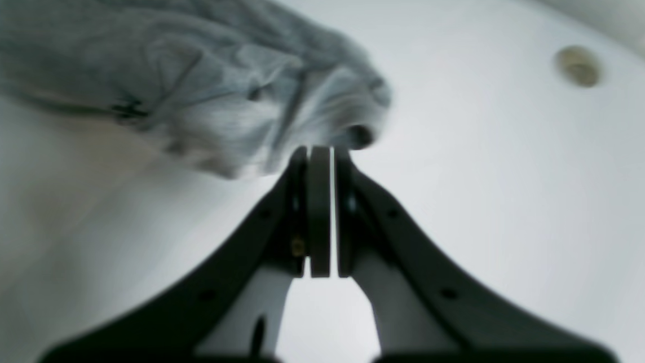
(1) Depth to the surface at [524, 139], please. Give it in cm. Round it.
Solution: 42
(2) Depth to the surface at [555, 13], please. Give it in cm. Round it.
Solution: 48
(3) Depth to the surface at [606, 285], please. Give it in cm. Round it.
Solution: 37
